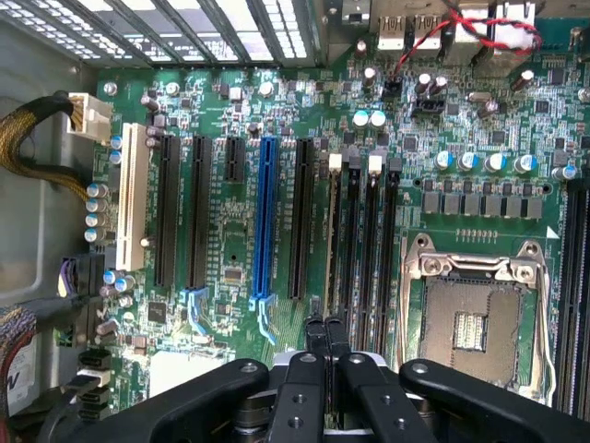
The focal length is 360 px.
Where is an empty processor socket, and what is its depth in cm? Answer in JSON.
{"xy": [471, 324], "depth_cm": 19.6}
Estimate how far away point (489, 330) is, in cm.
19.5
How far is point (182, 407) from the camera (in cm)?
8.3
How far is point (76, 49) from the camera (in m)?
0.20
